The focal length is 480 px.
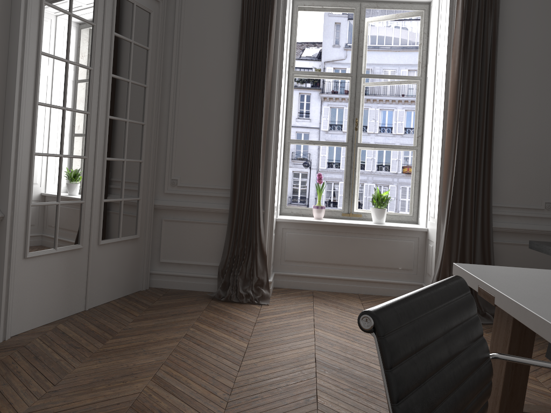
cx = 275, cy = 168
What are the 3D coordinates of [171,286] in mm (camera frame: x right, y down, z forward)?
(-966, 1110, 4434)

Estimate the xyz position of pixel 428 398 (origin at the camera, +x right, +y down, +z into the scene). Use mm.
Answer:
(270, 408, 840)

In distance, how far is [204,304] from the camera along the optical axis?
401 cm

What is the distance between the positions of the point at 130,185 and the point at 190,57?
1.33 metres

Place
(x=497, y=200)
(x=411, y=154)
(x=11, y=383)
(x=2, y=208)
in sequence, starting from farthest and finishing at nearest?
(x=411, y=154) > (x=497, y=200) > (x=2, y=208) > (x=11, y=383)

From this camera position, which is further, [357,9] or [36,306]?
[357,9]

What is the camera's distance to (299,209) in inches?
199

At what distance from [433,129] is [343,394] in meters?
2.89

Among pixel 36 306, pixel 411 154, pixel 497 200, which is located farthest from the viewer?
pixel 411 154

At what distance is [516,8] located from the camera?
4.28m

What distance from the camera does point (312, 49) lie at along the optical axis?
793cm

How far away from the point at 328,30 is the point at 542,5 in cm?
405

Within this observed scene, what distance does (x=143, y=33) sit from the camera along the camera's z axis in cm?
415

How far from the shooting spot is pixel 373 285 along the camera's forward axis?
467cm

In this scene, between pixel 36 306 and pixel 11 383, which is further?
pixel 36 306

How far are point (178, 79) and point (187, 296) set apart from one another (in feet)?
6.54

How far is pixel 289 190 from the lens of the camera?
25.9 ft

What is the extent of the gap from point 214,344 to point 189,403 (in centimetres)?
78

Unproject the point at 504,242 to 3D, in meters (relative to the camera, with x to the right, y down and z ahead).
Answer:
(2.05, 0.67, 4.25)

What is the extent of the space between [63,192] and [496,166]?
3.61 metres

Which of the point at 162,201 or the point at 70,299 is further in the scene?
the point at 162,201

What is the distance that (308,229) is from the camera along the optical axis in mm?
4734

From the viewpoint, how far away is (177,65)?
449cm
